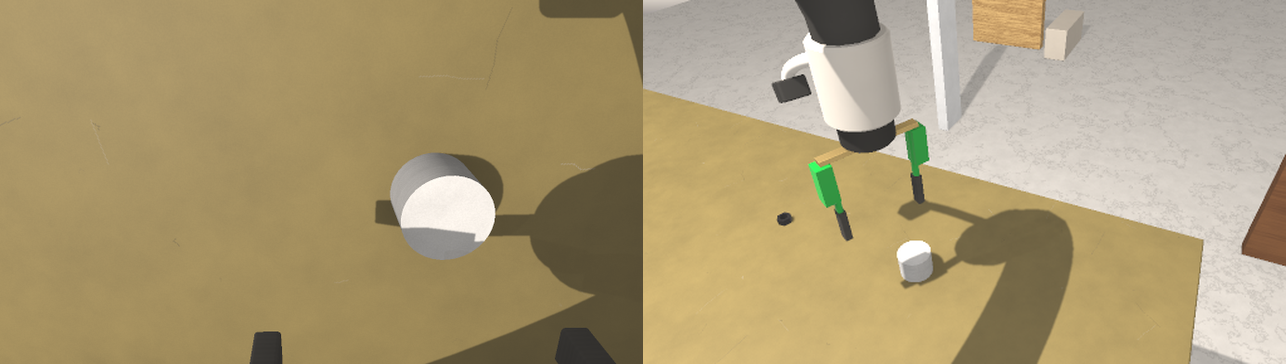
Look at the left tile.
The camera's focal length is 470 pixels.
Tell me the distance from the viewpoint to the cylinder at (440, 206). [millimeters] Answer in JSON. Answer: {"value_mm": 227}
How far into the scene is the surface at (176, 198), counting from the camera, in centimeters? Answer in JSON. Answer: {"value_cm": 25.9}
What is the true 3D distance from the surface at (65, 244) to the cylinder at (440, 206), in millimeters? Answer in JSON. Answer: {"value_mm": 210}
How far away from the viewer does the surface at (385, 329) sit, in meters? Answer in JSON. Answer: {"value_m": 0.294}
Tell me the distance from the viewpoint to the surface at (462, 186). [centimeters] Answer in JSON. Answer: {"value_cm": 22.3}
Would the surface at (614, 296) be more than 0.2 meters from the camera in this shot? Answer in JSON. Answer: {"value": true}
